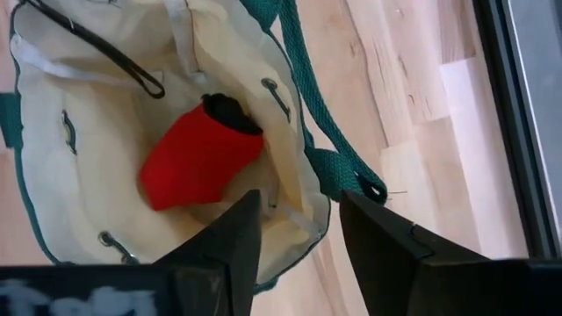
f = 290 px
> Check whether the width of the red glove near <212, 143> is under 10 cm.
Yes
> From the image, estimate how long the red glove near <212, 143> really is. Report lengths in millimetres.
105 mm
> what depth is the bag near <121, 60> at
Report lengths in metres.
0.188 m
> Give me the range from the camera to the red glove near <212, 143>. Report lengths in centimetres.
22.2 cm
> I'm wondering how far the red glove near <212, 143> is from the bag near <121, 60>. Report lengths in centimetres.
8.2 cm
